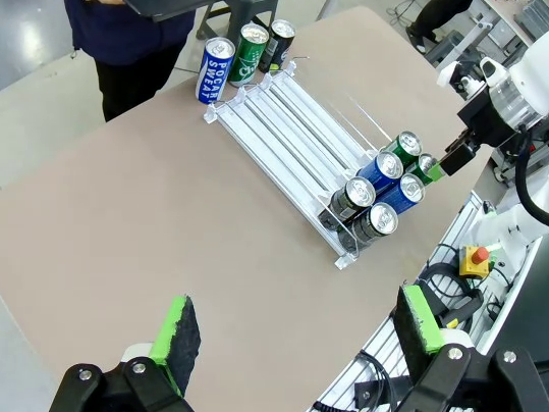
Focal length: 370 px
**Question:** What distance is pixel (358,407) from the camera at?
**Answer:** 69.1 cm

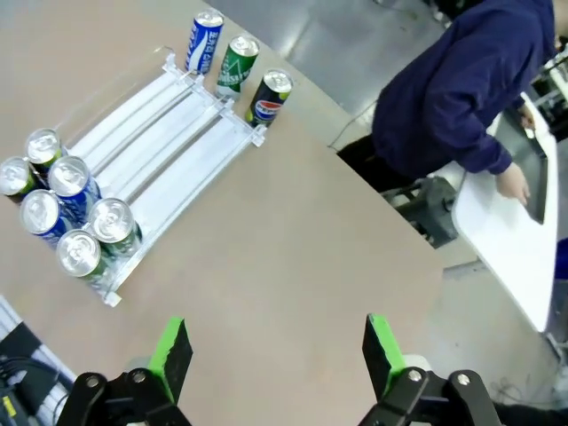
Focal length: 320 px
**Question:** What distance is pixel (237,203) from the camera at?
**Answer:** 52.3 cm

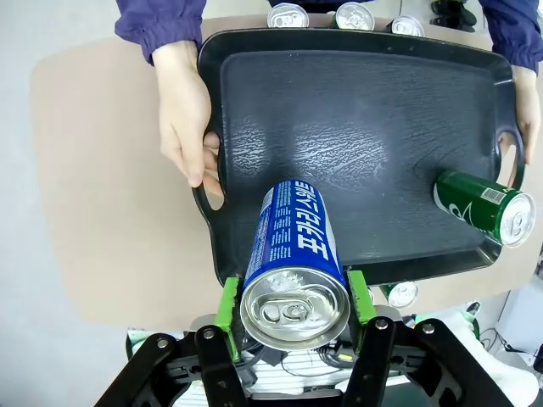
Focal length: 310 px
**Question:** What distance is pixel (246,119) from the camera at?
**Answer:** 31.9 cm

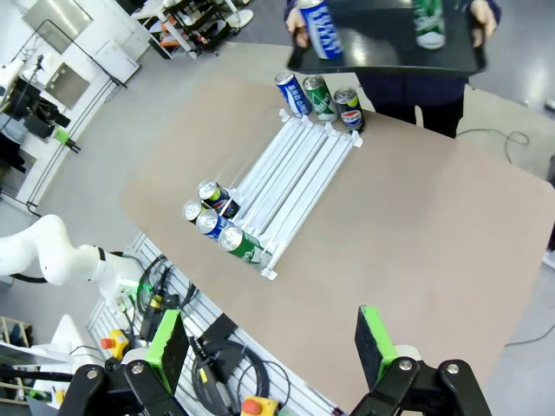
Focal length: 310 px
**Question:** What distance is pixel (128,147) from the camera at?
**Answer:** 286.5 cm

